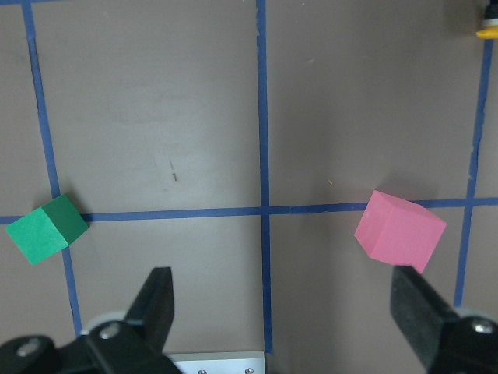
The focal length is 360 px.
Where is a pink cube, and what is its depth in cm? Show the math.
Pixel: (398, 233)
Edges: (362, 217), (434, 249)
Size in pixels = sqrt((434 - 362)^2 + (249 - 217)^2) = 79 px
True size: about 8.1 cm
Depth = focal length * true size / size in pixels = 360 * 8.1 / 79 = 36.9 cm
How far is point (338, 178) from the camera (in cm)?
41.4
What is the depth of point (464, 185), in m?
0.418
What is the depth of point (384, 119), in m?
0.398
